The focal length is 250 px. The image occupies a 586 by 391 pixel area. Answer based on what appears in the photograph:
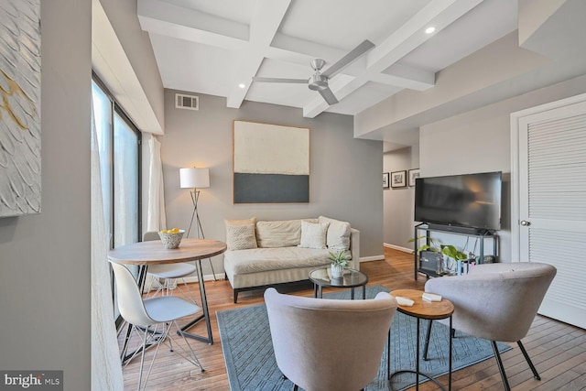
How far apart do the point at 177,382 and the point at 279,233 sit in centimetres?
246

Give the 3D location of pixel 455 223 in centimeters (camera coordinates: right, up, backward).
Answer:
(227, -40, -344)

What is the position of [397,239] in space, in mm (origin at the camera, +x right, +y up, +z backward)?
(2694, -1129, -6336)

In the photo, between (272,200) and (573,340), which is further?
(272,200)

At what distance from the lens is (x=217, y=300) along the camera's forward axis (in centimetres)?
313

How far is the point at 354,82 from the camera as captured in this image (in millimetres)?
3121

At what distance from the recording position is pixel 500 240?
316cm

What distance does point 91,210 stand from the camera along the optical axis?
107 centimetres

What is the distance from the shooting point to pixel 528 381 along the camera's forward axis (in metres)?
1.77

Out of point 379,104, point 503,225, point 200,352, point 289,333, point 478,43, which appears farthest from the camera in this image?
point 379,104

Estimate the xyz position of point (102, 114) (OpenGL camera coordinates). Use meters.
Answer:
(-1.61, 0.69, -2.08)

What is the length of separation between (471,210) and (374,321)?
2.92 meters

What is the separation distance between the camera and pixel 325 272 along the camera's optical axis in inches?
103

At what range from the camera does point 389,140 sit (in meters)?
5.17

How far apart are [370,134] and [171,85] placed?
11.3 feet

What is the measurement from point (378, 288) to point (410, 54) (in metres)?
3.01

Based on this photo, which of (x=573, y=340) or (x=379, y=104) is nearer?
(x=573, y=340)

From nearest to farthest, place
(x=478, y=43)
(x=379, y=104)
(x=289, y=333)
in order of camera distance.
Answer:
1. (x=289, y=333)
2. (x=478, y=43)
3. (x=379, y=104)

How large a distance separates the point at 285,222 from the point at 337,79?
232 centimetres

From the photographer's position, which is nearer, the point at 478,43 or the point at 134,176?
the point at 478,43

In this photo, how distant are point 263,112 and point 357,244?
2732 mm

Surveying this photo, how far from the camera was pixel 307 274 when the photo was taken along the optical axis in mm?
3488

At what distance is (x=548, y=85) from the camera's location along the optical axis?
270 cm
